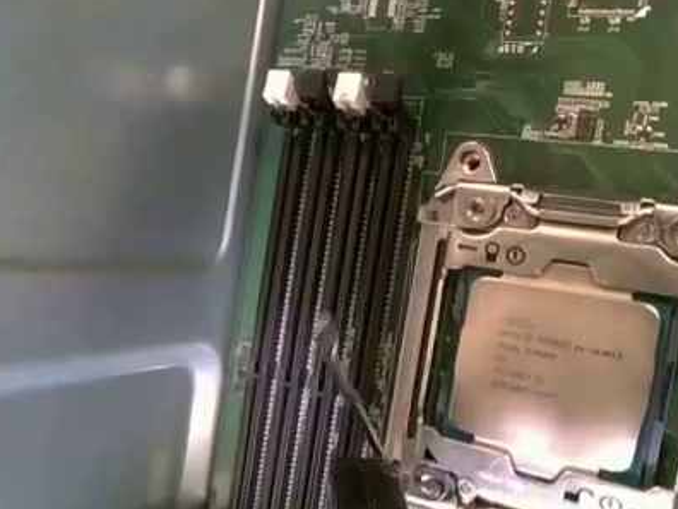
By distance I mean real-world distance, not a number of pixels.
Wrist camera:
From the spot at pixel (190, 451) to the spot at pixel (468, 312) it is 9.3 centimeters.
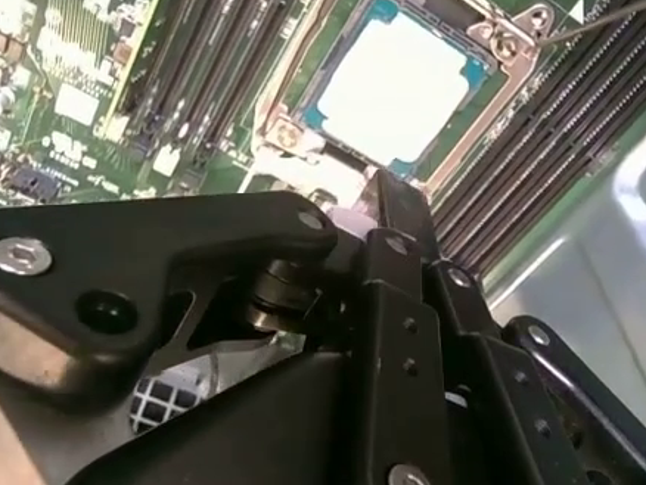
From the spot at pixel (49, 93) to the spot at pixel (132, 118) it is 3.7 centimeters.
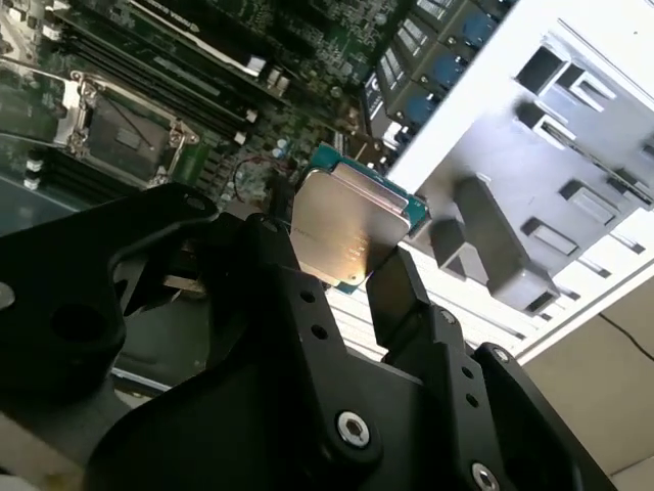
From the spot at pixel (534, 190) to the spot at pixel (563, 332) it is 22.2 centimeters.
